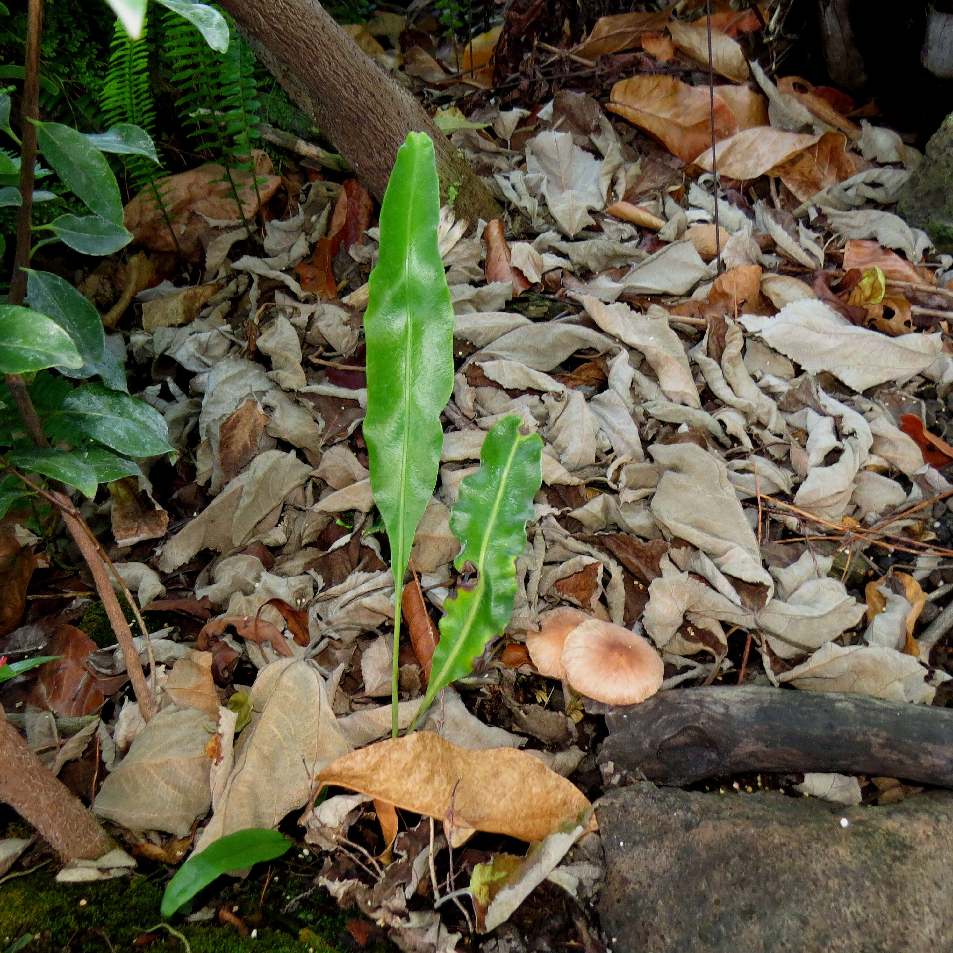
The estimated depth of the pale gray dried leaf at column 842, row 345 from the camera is 0.761 meters.
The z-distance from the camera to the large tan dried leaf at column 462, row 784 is 0.526 meters.
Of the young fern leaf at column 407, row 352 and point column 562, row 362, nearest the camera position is the young fern leaf at column 407, row 352.
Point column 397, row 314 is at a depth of 0.558 meters.
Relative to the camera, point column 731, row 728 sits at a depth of 0.566 meters.
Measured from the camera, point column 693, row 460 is 0.677 meters away.
